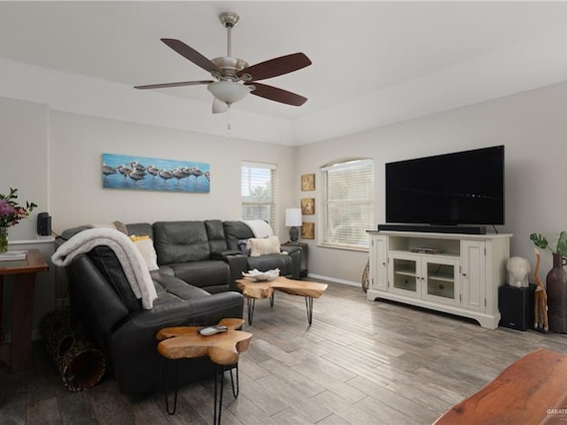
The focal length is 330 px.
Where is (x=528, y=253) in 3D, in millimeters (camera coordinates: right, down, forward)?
(2716, 458, 3614)

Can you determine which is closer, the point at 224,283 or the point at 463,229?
the point at 463,229

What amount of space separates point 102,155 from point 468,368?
4741mm

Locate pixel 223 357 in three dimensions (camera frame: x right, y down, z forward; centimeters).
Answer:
(-32, 78, 175)

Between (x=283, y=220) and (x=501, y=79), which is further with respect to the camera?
(x=283, y=220)

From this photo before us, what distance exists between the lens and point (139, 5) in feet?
8.76

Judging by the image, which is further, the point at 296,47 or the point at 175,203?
the point at 175,203

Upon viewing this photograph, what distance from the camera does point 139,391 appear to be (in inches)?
80.1

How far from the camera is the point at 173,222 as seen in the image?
476 cm

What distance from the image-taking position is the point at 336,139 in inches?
223

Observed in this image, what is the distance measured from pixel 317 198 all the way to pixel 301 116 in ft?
4.90

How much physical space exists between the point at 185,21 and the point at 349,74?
2.02 m

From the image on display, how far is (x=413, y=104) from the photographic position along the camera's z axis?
442cm

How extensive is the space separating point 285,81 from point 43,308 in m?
3.76

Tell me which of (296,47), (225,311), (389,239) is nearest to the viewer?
(225,311)

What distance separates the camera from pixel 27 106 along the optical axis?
3735mm

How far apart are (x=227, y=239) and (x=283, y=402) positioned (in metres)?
3.34

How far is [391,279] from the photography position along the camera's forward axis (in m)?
4.30

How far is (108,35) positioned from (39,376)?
3003 mm

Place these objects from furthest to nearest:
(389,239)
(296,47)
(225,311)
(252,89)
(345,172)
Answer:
(345,172) → (389,239) → (296,47) → (252,89) → (225,311)

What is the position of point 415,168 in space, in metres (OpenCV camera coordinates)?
(1.73, -0.58, 4.27)

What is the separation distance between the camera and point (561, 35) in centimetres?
301

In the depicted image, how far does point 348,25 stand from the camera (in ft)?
9.66
